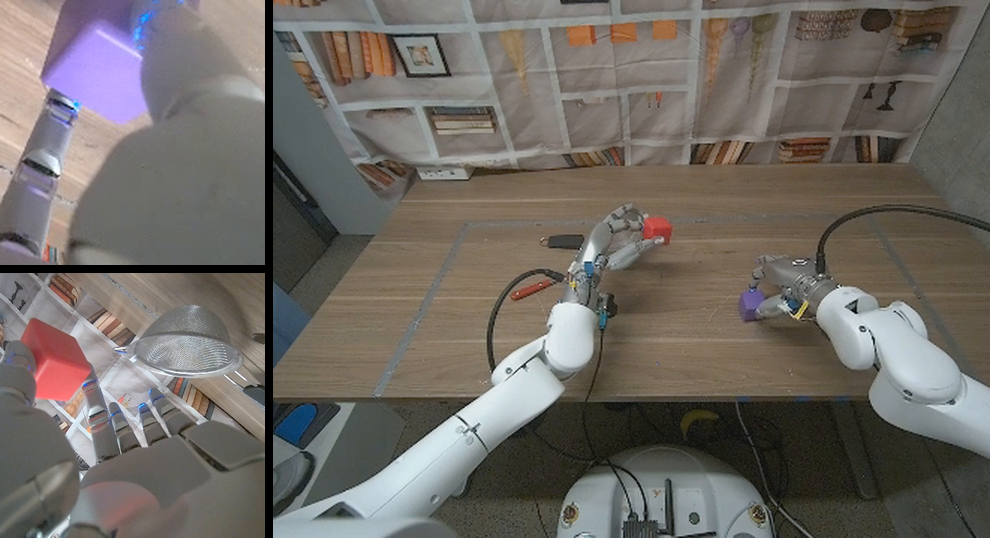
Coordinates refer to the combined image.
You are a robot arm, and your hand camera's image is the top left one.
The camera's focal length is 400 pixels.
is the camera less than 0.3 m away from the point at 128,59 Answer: yes
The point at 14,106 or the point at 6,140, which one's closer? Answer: the point at 14,106
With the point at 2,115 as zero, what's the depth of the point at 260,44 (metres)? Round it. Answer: -0.11 m
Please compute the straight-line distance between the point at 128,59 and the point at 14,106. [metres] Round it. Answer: 0.18 m
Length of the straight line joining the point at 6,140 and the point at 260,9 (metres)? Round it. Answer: 0.24 m
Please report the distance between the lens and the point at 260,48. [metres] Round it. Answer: 0.20 m
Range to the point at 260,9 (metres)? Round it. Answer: 0.18 m
